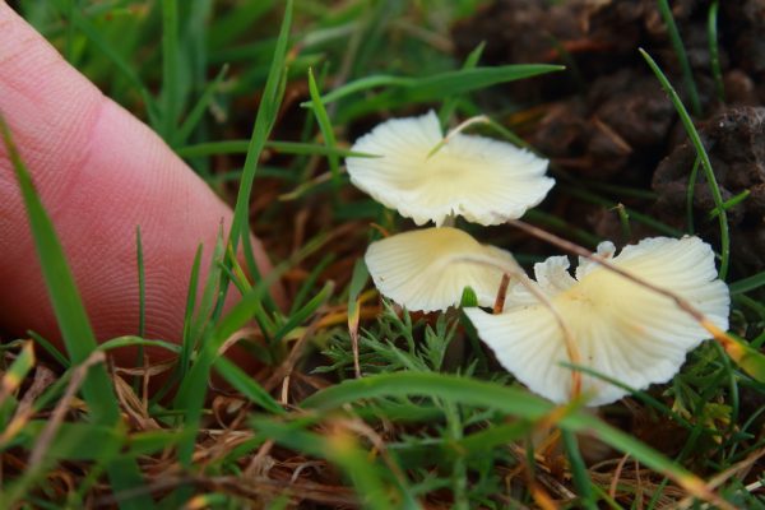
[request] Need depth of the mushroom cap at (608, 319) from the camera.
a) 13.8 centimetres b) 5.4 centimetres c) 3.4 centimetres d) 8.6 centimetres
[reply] d) 8.6 centimetres
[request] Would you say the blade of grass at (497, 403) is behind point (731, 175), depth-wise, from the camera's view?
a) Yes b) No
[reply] b) No
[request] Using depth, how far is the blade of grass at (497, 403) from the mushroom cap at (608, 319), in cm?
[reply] 1.3 centimetres
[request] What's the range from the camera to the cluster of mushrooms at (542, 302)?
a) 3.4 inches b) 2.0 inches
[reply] a) 3.4 inches
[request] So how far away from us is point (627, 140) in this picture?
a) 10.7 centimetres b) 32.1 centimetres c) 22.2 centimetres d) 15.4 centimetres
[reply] a) 10.7 centimetres
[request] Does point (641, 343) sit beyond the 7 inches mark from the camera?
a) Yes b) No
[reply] b) No
